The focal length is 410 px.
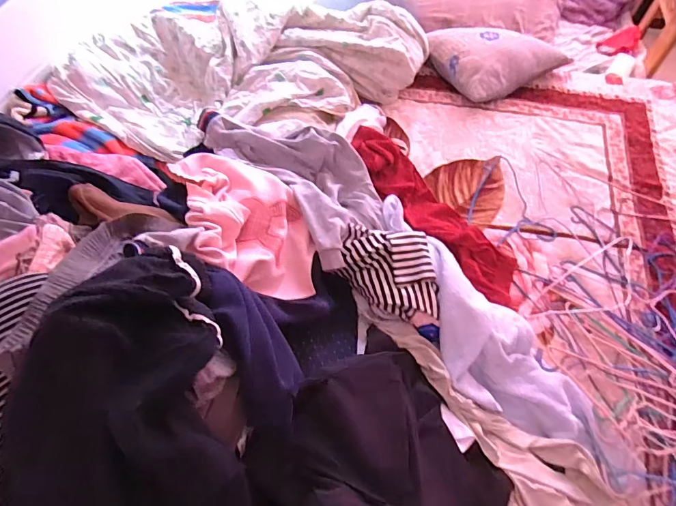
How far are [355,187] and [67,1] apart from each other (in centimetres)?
103.7

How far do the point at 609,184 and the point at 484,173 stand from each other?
0.368 m

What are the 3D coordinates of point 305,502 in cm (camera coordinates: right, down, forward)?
(-5.0, 38.7, 63.3)

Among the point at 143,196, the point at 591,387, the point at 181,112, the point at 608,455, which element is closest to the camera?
the point at 608,455

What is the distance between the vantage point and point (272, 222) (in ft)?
2.783

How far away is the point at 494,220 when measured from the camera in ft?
3.740

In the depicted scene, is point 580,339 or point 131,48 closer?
point 580,339

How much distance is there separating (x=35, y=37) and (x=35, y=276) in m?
0.945

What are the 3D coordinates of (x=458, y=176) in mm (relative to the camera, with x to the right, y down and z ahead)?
(363, -229, 1233)

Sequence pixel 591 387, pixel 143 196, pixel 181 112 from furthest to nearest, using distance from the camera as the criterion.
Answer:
pixel 181 112
pixel 143 196
pixel 591 387

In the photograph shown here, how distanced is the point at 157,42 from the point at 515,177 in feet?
4.021

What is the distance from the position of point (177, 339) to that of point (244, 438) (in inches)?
10.32

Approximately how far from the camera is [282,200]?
87.2cm

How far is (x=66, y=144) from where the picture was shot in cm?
111.5

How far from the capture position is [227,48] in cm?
126.4

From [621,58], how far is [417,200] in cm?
119.2

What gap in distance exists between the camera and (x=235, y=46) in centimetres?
124.9

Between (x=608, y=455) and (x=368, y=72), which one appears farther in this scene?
(x=368, y=72)

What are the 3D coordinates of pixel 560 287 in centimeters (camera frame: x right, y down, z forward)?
(55.9, 8.7, 103.0)

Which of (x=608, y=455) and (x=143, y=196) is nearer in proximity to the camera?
(x=608, y=455)

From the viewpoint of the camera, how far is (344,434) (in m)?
0.673

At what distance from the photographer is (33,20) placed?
1.150 m

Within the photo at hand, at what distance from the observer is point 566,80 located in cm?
148.1
